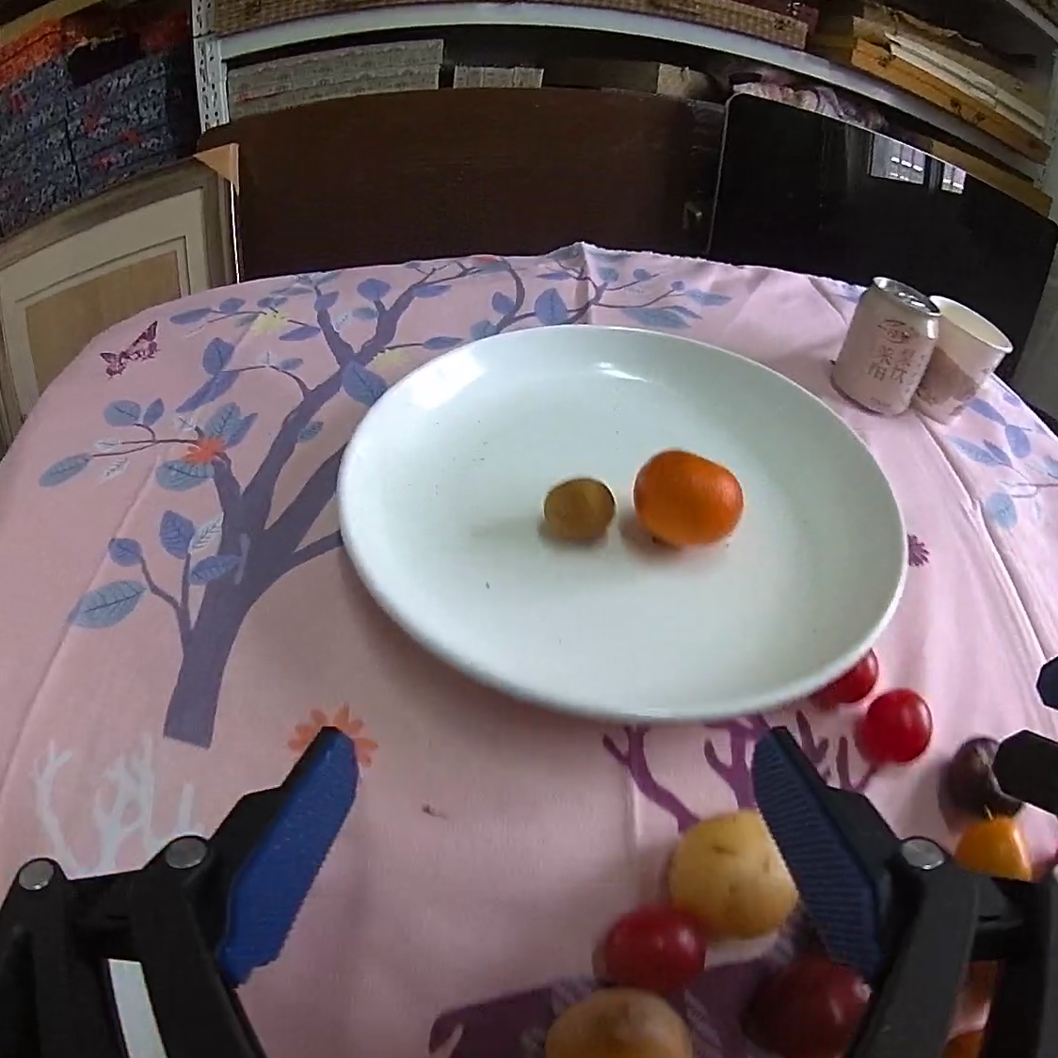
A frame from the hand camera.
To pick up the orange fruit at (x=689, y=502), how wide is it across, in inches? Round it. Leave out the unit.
2

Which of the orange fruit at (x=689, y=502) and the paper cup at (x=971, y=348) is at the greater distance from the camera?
paper cup

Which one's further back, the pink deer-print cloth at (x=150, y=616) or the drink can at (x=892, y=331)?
drink can

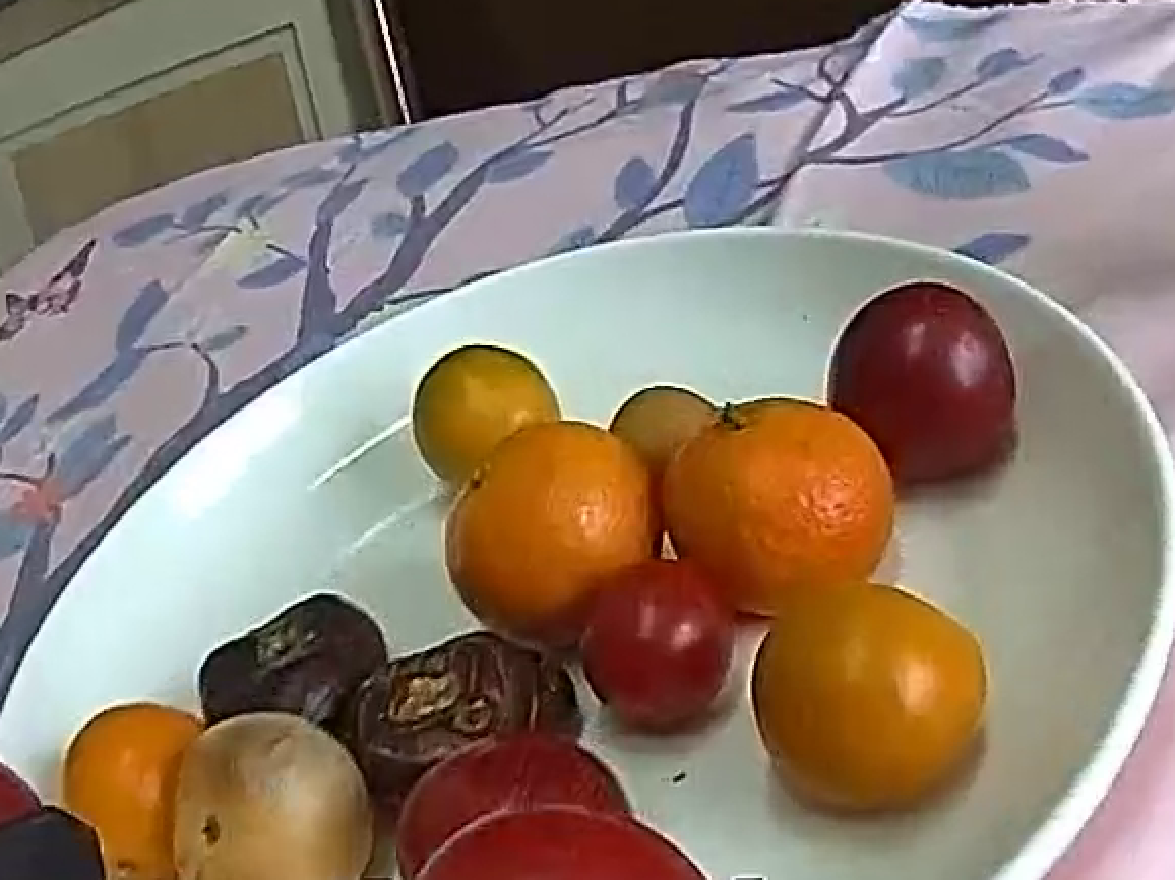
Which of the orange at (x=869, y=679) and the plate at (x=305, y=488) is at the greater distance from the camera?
plate

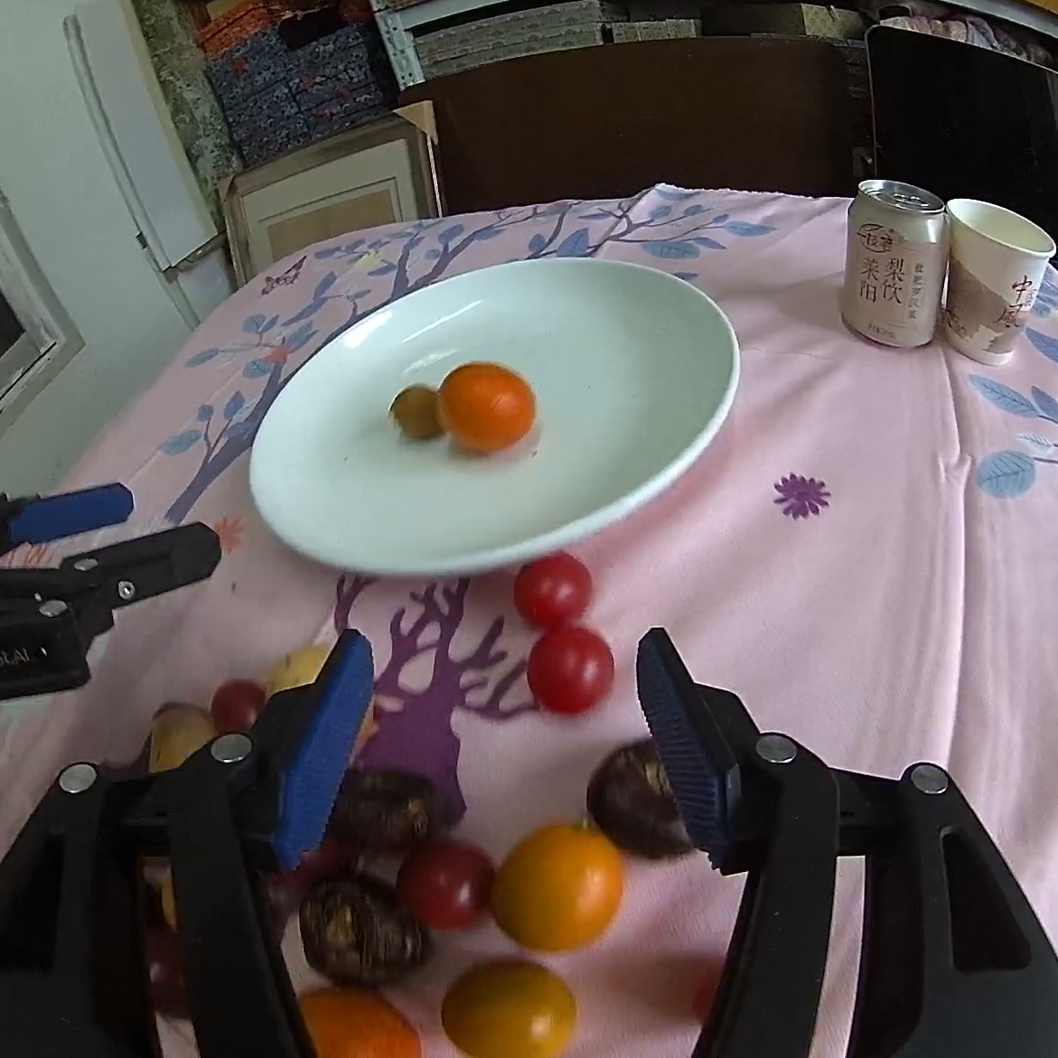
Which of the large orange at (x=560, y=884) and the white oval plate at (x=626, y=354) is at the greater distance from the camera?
white oval plate

